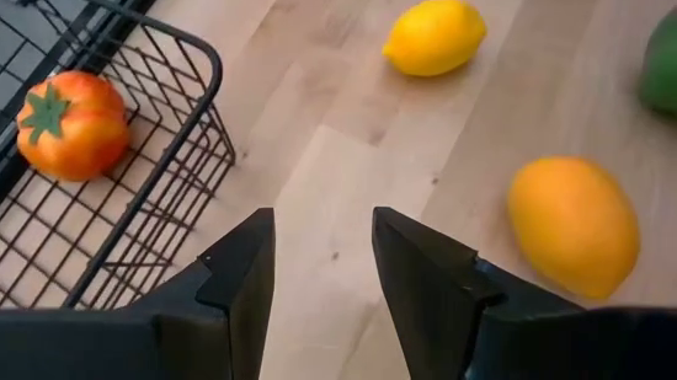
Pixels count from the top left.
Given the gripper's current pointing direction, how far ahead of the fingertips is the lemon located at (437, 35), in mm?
180 mm

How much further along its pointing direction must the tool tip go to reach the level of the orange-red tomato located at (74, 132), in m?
0.167 m

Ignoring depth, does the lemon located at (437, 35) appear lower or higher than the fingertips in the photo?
higher

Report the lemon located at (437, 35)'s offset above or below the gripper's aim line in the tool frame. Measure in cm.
4.5 cm up

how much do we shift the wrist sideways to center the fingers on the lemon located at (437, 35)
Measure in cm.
8.9 cm to the right

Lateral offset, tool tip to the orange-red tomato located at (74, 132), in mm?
156 mm to the left

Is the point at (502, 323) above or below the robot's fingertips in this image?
below

